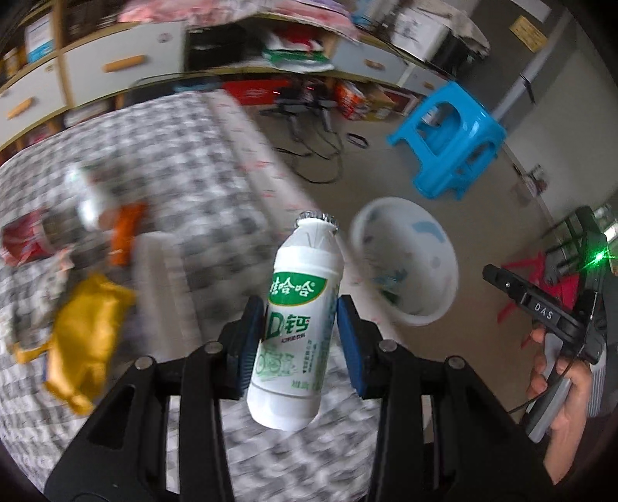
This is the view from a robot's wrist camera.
A cursor meant for the orange wrapper was placed on the white drink bottle located at x=297, y=321 by mistake. Which direction, as seen in this photo, corrects it: right or left?
=> Left
After rotating the image a quarter turn to the left, would the white drink bottle located at x=297, y=321 sit below or above the orange wrapper?
=> Above
Sorting by position in the frame with the lowest in the image listed first, which of the orange wrapper or the white drink bottle located at x=297, y=321 comes first?
=> The white drink bottle
If the orange wrapper were put where the white drink bottle located at x=297, y=321 is and the white drink bottle located at x=297, y=321 where the orange wrapper is, would the white drink bottle located at x=297, y=321 be moving away from the camera?
=> Yes
Assuming identical actual sizes, which would cover fewer pixels: the white drink bottle located at x=297, y=321 or the orange wrapper?
=> The orange wrapper
